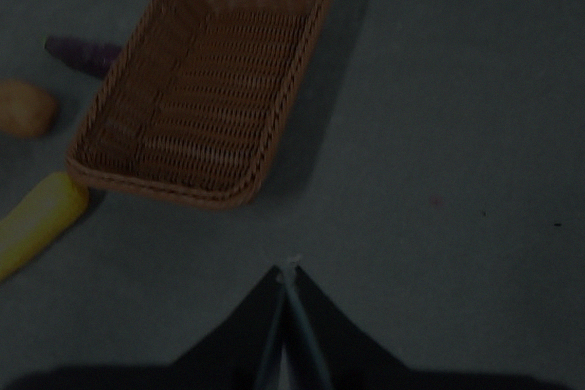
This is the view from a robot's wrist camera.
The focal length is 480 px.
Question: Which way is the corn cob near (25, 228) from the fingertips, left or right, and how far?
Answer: left by 0.240 metres

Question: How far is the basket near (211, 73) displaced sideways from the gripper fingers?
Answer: left by 0.086 metres

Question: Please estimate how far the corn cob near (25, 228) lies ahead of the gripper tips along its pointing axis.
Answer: ~0.274 metres

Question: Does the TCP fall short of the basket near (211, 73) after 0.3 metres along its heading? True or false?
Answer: true

